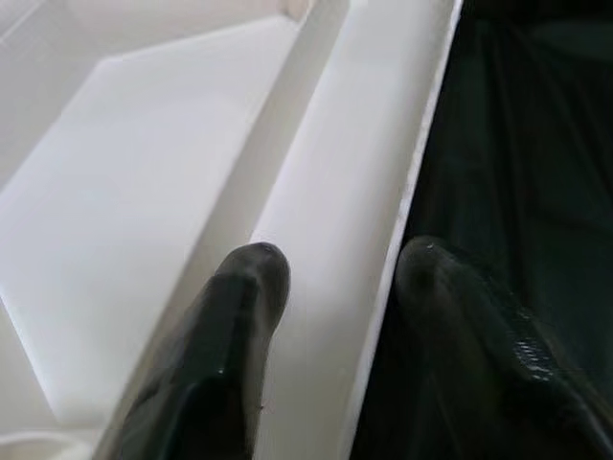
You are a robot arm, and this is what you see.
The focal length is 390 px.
Check the photo: how much farther is the spot at pixel (500, 113) than the spot at pixel (478, 247)?
3 cm
How far into the scene is the spot at pixel (310, 123), counting from the camera?
A: 28 cm
B: 47 cm
C: 17 cm
C
Range to the spot at pixel (472, 144)?
A: 7 cm
B: 15 cm
B
I need to know: is the spot at pixel (465, 234) over 8 cm from the camera?
A: Yes
B: No
A
Depth reading at the spot at pixel (461, 215)?
A: 26 cm
B: 106 cm
C: 13 cm
D: 53 cm
C
